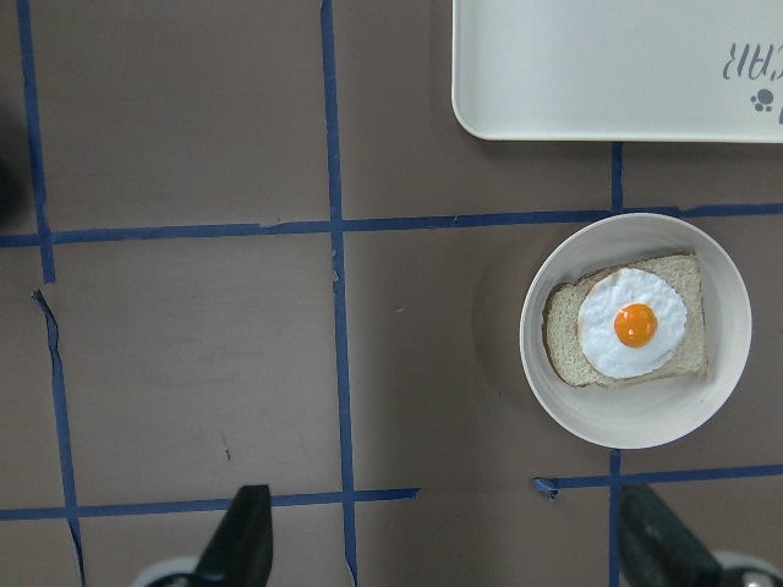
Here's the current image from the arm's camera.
<question>Relative to where the hand is now, is the bread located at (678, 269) left or right? Answer in a sentence.</question>
<answer>The answer is right.</answer>
<question>how far ahead along the gripper direction is the plate located at (653, 412)
[inches] Tell me briefly.</question>
<answer>Estimated 13.1 inches.</answer>
<question>Relative to the gripper, how far over to the left or right is the plate located at (653, 412) in inches? Reply in plain English.</question>
<answer>Roughly 8.3 inches to the right for the plate located at (653, 412).</answer>
